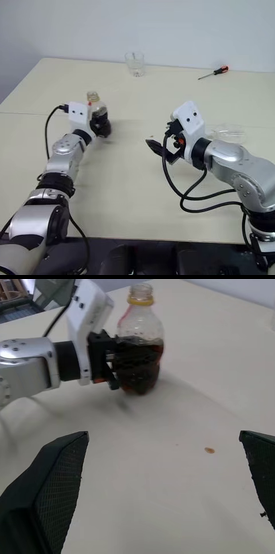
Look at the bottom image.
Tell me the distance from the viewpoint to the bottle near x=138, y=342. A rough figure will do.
The depth of the bottle near x=138, y=342 is 0.30 m.

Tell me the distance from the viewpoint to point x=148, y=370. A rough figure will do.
The depth of point x=148, y=370 is 0.33 m.

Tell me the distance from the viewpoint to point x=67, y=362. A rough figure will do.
The depth of point x=67, y=362 is 0.28 m.

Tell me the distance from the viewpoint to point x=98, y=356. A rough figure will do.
The depth of point x=98, y=356 is 0.29 m.

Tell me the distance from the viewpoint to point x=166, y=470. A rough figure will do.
The depth of point x=166, y=470 is 0.28 m.

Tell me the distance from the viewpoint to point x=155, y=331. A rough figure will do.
The depth of point x=155, y=331 is 0.31 m.

